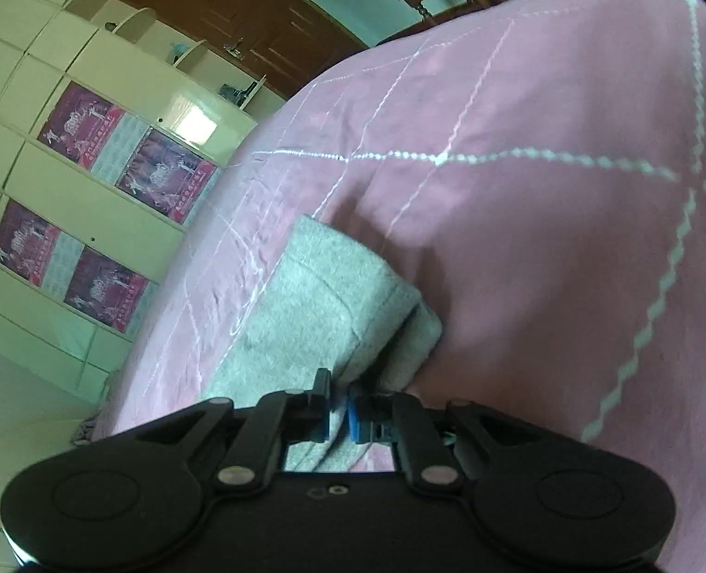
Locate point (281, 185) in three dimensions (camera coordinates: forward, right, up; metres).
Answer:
(0.417, -0.090, 0.130)

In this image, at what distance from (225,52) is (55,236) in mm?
1780

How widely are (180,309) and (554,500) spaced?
0.673m

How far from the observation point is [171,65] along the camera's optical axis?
1.515 metres

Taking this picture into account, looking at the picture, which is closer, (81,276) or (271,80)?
(81,276)

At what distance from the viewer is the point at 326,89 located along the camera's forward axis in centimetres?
49.8

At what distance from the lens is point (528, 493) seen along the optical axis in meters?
0.047

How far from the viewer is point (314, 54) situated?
2312mm

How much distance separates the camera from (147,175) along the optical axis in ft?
5.488

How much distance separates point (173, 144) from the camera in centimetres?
169.2

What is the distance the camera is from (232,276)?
418mm

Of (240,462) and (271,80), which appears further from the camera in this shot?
(271,80)

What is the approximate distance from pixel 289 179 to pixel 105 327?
210.3cm

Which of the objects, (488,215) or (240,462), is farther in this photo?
(488,215)

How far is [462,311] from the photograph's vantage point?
0.434 feet

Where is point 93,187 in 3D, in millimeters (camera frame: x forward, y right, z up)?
(1527, -1525, 603)

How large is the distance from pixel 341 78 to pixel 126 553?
566 millimetres

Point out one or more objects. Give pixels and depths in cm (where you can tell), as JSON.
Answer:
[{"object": "bedspread", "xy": [534, 213], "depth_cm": 12.7}, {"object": "pants", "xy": [321, 301]}]
